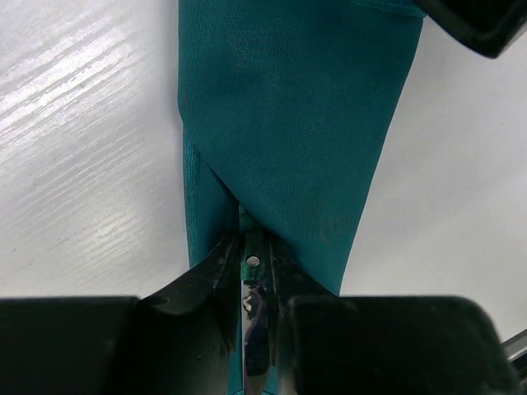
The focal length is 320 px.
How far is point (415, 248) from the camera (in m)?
0.203
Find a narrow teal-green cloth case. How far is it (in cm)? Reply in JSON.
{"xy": [291, 84], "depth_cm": 12.0}
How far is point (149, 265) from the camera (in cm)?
15.7
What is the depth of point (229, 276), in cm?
9.3
